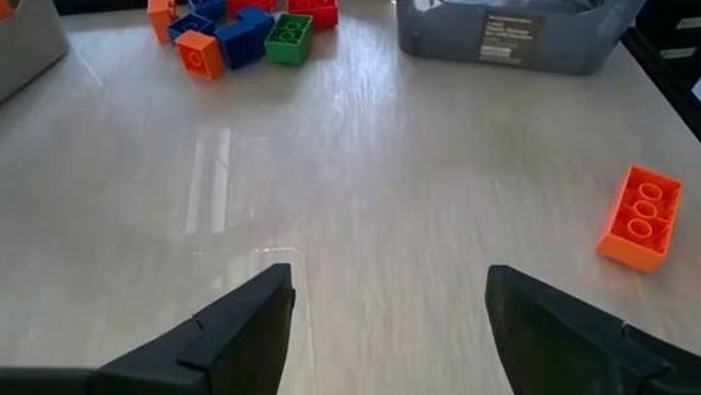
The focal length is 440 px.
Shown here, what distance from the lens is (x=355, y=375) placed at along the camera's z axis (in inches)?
9.23

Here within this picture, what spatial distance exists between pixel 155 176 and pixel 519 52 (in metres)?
0.309

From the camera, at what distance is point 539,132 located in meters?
0.342

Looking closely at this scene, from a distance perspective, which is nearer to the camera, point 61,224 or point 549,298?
point 549,298

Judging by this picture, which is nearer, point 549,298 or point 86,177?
point 549,298

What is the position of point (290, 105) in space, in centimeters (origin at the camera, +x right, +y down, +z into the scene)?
(-5.0, -7.7, 37.0)

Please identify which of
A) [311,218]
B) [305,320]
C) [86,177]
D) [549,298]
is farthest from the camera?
[86,177]

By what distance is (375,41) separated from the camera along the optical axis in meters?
0.420

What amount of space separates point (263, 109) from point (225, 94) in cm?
4.1

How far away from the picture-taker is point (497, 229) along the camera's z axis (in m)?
0.290

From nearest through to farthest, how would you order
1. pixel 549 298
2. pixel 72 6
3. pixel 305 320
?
pixel 549 298, pixel 305 320, pixel 72 6

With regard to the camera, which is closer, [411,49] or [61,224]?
[61,224]

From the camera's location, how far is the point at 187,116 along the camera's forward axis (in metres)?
0.367

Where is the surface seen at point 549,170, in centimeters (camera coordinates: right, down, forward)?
(14.2, -1.9, 31.9)

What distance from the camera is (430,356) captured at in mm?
240

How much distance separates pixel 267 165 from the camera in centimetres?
33.0

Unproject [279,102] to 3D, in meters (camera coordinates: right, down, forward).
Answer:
(-0.060, -0.080, 0.373)

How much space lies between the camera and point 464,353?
0.788ft

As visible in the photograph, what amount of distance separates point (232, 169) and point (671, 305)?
296mm

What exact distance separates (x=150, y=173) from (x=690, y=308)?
0.363 metres

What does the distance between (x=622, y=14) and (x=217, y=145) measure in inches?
12.64

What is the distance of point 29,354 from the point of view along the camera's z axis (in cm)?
24.5

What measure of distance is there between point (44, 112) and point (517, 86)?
16.09 inches
